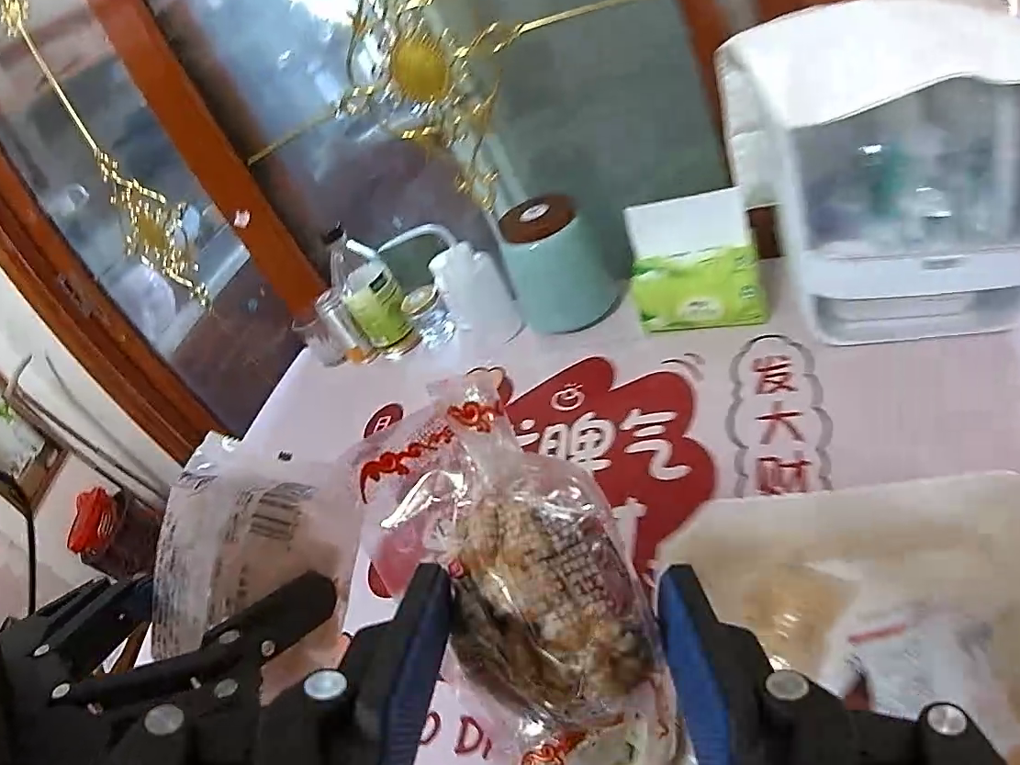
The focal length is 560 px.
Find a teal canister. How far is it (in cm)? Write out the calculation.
Position in the image: (557, 277)
Endpoints: (519, 202), (587, 327)
Apparent size = √((587 − 519)² + (327 − 202)²) = 142 px
Real size ≈ 16.0 cm
Distance from the camera = focal length × real size / apparent size = 560 × 16.0 / 142 = 63.1 cm
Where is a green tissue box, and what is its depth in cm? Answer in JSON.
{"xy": [697, 277], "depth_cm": 52.2}
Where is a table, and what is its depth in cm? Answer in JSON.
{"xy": [920, 406], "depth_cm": 40.5}
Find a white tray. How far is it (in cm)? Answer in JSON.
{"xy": [1003, 507], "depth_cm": 26.9}
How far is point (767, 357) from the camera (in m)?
0.503
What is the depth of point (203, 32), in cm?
48.4
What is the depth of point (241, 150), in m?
0.624
